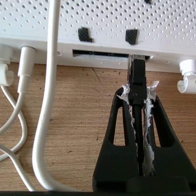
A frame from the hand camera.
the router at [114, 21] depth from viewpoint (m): 0.115
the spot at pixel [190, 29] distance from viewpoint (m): 0.120
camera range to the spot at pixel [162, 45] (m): 0.115
